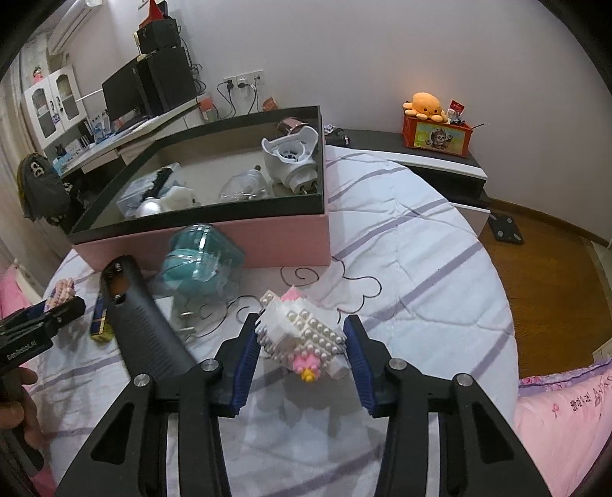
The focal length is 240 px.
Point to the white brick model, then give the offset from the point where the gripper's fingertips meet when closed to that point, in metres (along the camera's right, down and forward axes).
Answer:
(302,336), offset (-0.001, -0.005, -0.033)

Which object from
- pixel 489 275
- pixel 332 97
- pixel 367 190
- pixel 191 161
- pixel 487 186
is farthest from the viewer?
pixel 487 186

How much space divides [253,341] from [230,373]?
0.082 feet

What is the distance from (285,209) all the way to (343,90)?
1.217 m

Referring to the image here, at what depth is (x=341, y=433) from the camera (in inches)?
3.82

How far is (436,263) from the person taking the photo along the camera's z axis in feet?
0.509

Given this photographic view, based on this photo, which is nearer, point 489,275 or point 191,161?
point 489,275

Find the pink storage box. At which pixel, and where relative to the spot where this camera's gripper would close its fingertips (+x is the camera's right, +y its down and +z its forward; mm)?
[287,241], offset (-11, -50, 24)

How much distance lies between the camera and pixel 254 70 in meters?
0.952

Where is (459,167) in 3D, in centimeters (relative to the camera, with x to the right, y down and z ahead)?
(69.8, -41.9, 81.2)

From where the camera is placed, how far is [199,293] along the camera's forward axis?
0.144 metres

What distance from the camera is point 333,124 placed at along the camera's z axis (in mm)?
1137

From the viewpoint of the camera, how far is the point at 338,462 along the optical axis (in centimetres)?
8.6

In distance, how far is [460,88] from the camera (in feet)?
2.468

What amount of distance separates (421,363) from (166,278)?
169mm

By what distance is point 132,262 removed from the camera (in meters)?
0.164

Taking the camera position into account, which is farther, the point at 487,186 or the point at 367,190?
the point at 487,186

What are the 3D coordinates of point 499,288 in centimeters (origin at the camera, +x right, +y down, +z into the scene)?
(15.5, 2.1, 13.7)

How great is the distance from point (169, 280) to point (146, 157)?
0.287 m
